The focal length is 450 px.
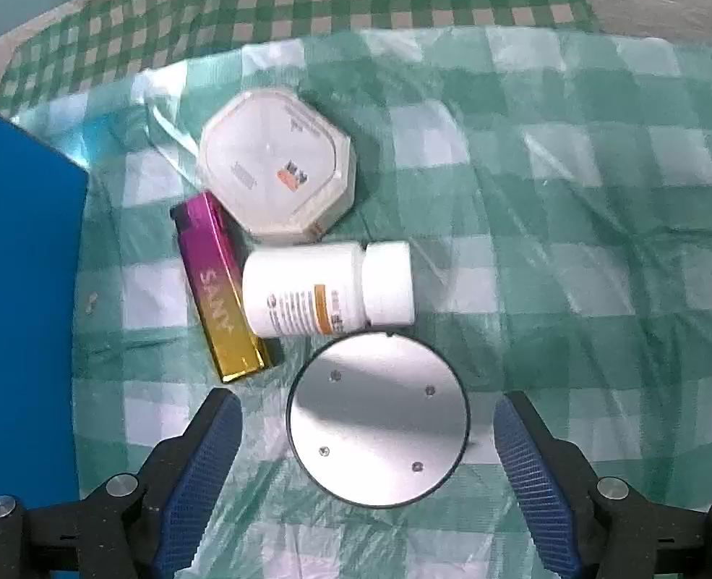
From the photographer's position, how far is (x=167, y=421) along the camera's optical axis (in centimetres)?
17.9

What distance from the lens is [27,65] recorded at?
0.681 m

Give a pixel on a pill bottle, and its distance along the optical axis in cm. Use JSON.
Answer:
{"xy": [328, 289], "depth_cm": 14.5}

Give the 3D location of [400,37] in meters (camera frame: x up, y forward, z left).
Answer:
(0.118, 0.186, -0.020)

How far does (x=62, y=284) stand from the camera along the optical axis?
7.30 inches

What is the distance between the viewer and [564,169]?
0.168m

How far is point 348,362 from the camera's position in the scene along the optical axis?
143mm

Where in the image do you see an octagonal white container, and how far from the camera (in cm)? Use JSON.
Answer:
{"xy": [277, 164], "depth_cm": 16.5}

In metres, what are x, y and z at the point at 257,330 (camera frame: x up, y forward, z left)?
(-0.014, 0.154, 0.035)

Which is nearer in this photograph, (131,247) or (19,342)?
(19,342)

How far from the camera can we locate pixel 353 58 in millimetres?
188

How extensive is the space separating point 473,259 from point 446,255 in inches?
0.43

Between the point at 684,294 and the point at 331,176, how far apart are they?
156mm

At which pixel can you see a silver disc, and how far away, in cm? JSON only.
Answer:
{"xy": [379, 421], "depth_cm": 13.9}

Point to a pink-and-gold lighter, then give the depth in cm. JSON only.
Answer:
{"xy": [223, 294], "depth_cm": 17.2}

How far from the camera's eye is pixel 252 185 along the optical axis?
16.6 cm

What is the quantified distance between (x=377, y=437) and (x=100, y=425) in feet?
0.455

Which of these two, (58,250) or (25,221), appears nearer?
(25,221)

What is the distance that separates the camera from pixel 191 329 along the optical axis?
0.183m

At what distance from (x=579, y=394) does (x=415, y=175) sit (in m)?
0.110
